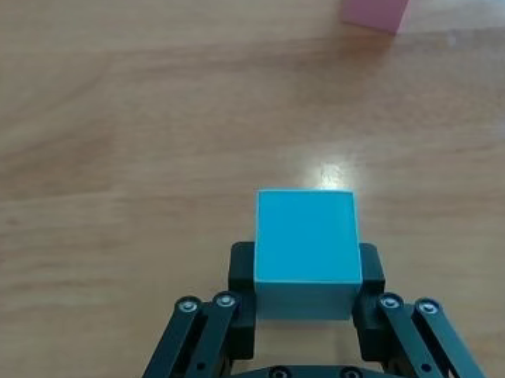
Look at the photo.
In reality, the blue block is 29 millimetres wide.
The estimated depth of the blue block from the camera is 152 millimetres.
